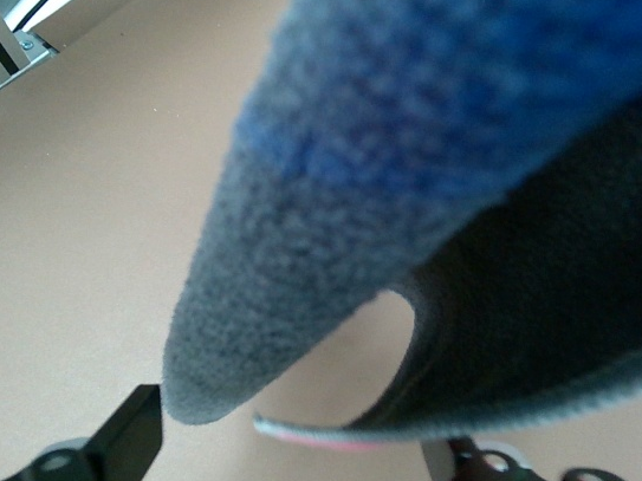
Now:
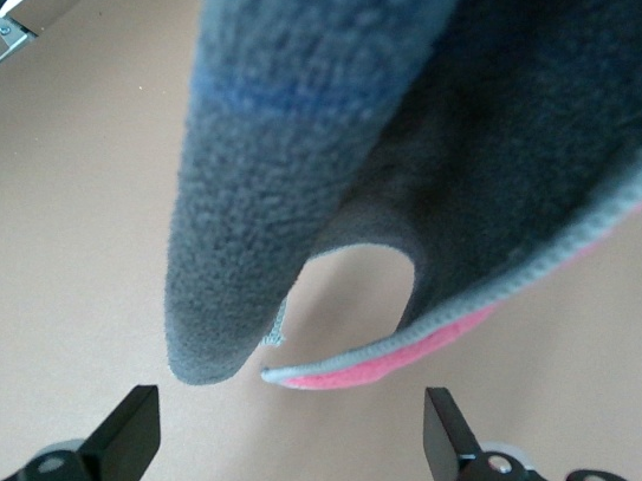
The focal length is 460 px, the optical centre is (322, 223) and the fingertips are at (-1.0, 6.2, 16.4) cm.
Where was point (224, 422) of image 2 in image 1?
[210, 455]
